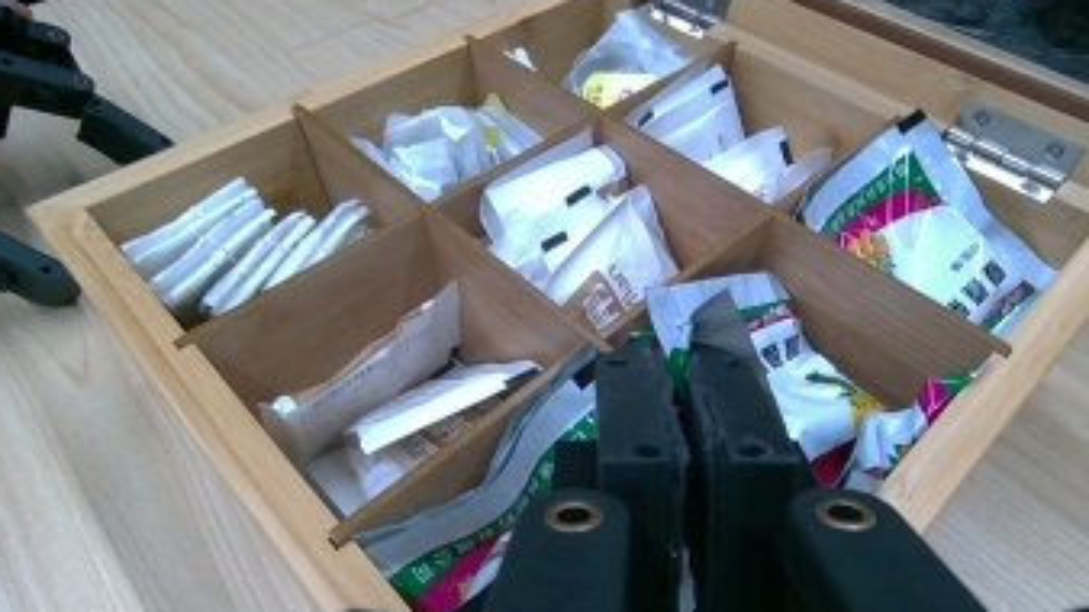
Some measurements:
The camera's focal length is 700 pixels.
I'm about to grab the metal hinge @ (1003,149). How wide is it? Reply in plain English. Maybe 18 mm.
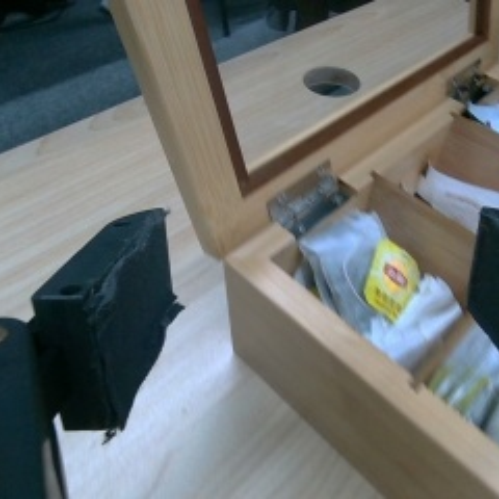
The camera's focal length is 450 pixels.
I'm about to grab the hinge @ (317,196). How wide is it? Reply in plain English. Maybe 17 mm.
